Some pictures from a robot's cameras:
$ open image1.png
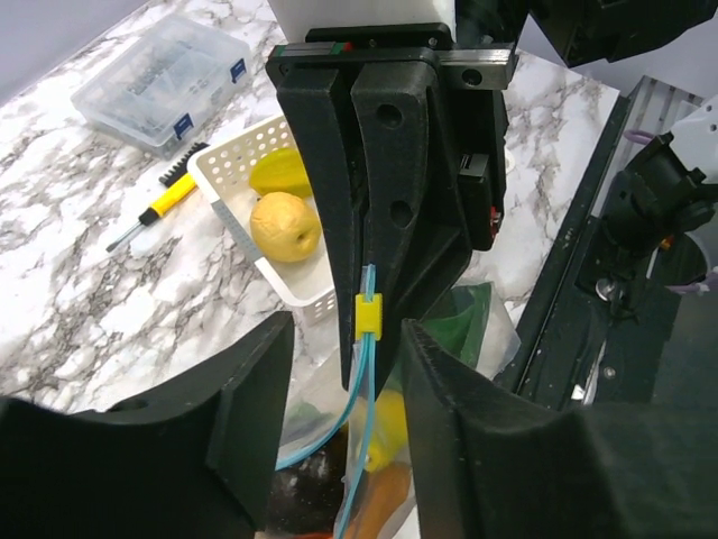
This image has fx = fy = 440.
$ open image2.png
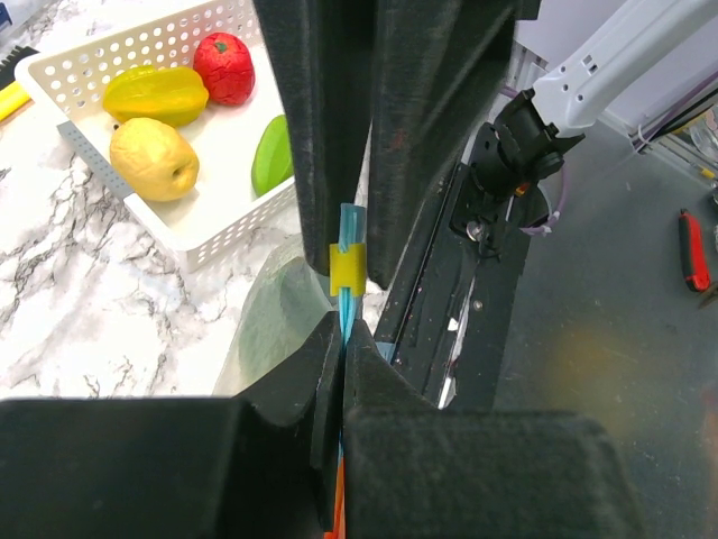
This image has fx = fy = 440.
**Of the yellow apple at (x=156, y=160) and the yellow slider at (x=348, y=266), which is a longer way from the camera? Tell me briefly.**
It's the yellow apple.

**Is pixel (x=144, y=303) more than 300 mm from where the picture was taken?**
yes

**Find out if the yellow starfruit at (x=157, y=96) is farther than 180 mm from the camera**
yes

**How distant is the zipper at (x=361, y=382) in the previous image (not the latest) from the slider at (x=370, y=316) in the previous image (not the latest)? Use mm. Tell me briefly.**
28 mm or so.

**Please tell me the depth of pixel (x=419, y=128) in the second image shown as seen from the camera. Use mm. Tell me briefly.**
It's about 98 mm away.

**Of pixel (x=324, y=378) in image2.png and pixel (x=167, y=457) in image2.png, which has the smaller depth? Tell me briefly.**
I'd say pixel (x=167, y=457) in image2.png.

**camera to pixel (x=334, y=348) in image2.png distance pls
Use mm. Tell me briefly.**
110 mm, roughly.

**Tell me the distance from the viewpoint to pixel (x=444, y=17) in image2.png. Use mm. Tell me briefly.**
Around 83 mm.

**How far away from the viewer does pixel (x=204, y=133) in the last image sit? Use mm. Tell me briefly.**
474 mm.

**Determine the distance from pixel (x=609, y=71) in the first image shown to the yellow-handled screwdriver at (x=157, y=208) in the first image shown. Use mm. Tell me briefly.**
691 mm or so.

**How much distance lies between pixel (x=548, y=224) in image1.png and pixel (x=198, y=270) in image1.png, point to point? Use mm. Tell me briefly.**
421 mm or so.

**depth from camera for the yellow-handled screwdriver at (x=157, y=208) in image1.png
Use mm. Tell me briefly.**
Maybe 499 mm.

